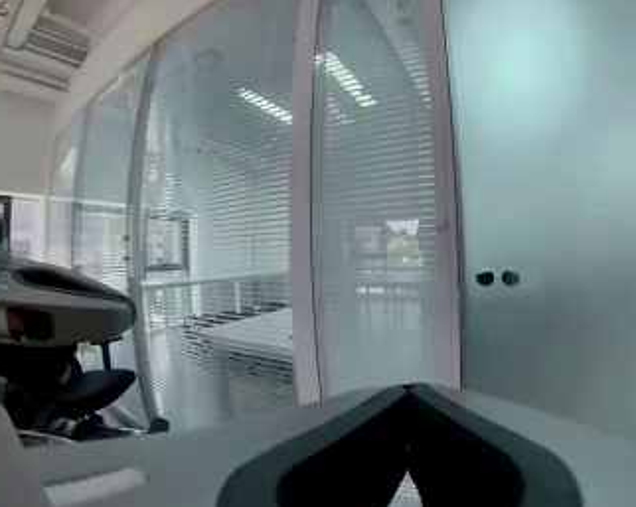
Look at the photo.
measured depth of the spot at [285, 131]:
36 inches
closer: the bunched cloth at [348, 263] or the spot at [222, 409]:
no bunched cloth in this image
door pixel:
[599, 182]
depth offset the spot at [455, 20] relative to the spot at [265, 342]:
-14 inches
